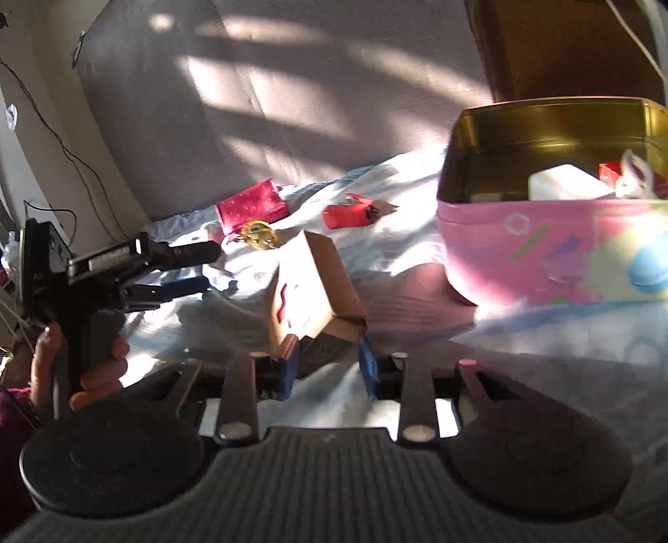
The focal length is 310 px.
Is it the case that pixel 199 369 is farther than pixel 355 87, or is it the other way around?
pixel 355 87

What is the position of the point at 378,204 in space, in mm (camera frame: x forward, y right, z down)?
(325, 54, -69)

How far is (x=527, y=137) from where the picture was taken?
0.997ft

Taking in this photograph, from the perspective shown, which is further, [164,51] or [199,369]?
[164,51]

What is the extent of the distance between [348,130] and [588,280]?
381 mm

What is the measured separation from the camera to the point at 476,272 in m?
0.15

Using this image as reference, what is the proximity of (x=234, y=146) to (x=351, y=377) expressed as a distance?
451mm

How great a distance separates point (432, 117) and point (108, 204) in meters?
0.77

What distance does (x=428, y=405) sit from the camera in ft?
0.21

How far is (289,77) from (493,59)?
0.957 feet

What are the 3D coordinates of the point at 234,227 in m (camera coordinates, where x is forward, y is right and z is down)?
(0.404, -0.128, -0.057)

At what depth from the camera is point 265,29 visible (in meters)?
0.34

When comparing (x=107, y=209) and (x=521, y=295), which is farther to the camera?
(x=107, y=209)

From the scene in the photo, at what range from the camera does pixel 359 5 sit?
11.96 inches

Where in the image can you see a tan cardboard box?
(313, 288)

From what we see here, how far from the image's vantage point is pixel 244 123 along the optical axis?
17.40 inches

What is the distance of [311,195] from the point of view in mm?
437

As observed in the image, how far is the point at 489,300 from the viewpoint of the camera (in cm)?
16.0

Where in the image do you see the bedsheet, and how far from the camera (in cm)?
[397,251], 23.8 cm

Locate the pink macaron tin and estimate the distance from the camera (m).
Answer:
[542,255], 0.126 m
